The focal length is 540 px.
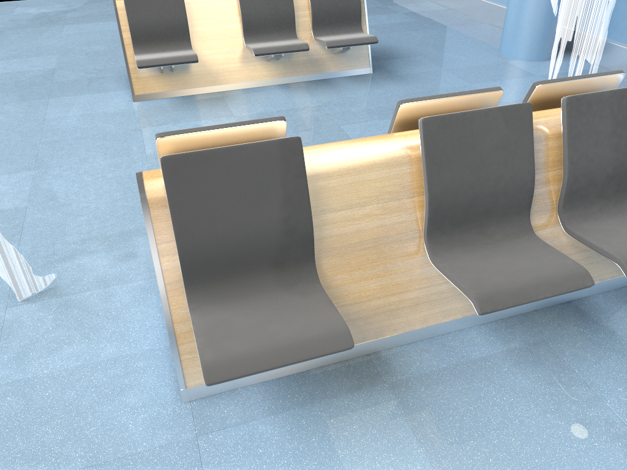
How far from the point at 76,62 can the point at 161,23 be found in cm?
169

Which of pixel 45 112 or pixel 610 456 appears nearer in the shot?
pixel 610 456

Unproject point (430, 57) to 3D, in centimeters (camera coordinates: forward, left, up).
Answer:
(575, -123, 188)

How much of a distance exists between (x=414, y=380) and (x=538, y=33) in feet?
15.1

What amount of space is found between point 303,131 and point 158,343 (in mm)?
2325

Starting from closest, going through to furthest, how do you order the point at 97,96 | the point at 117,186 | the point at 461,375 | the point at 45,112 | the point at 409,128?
the point at 461,375
the point at 409,128
the point at 117,186
the point at 45,112
the point at 97,96

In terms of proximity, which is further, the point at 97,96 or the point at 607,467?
the point at 97,96

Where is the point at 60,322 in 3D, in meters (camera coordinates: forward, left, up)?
(2.44, 1.14, -0.39)

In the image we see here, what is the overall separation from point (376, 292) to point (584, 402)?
2.87 feet

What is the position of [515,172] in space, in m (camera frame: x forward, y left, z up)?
(2.20, -0.82, 0.25)

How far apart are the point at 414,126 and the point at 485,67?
3609 mm

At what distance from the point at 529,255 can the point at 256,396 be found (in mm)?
1205

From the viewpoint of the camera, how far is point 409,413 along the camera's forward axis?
2.01 metres

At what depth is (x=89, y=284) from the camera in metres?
2.66

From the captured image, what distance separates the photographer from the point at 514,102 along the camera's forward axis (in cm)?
463

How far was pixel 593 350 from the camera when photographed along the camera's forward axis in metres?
2.26

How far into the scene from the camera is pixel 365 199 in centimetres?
211

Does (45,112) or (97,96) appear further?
(97,96)

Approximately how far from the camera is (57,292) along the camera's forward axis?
2.62 meters

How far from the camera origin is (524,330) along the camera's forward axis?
236cm

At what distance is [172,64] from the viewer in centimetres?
443

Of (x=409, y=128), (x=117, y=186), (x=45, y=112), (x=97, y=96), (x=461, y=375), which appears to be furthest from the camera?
(x=97, y=96)

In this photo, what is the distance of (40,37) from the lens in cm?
666
